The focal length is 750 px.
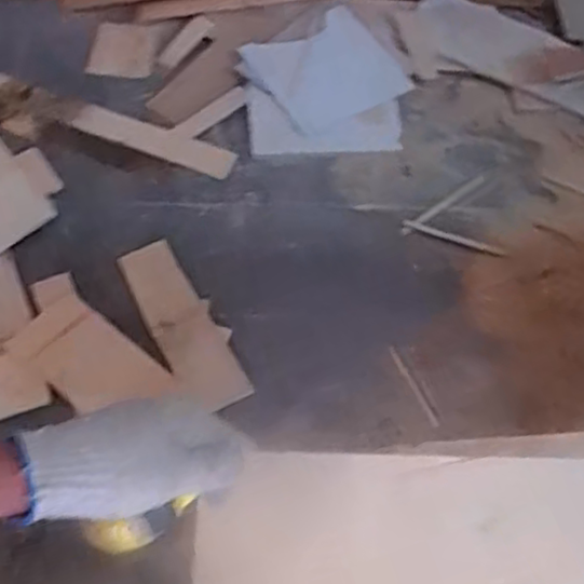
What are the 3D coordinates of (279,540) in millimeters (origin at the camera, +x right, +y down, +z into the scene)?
(-10, 195, 575)

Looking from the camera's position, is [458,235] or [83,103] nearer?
[458,235]

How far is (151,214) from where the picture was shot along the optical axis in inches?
68.52

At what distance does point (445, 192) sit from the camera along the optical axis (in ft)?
5.950

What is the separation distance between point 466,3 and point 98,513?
1.933 m

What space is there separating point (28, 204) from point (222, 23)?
753mm

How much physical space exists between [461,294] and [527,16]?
0.988m

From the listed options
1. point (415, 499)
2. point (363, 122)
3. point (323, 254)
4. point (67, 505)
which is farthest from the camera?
point (363, 122)

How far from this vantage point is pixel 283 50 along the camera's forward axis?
196.9 cm

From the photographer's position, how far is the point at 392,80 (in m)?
1.961

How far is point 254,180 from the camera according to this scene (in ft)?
5.932

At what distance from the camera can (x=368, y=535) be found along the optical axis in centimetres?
56.4

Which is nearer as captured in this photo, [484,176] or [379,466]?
[379,466]

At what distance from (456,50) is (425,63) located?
0.289ft

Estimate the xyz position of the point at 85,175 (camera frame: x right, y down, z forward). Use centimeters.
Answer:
(-49.0, -27.5, 179.2)

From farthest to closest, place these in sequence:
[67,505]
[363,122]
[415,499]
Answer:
[363,122] > [415,499] > [67,505]

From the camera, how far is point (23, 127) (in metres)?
1.911

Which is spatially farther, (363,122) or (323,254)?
(363,122)

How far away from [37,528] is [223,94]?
3.779 ft

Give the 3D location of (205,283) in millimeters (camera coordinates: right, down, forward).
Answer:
(-191, -18, 1655)

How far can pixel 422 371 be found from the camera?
5.041 ft

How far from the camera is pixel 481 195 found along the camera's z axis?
1.797 metres

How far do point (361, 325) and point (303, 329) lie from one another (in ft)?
0.407
